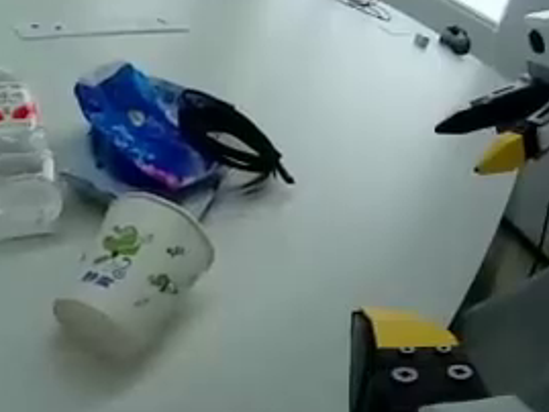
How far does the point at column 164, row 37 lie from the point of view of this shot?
Approx. 0.609m.
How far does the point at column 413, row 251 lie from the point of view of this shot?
Approx. 0.433m.
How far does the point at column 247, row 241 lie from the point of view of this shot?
Approx. 0.352m.
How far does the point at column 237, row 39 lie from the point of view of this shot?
Approx. 0.719m.
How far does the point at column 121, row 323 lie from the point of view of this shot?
Approx. 0.200m.
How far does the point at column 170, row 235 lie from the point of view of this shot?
Approx. 0.238m.
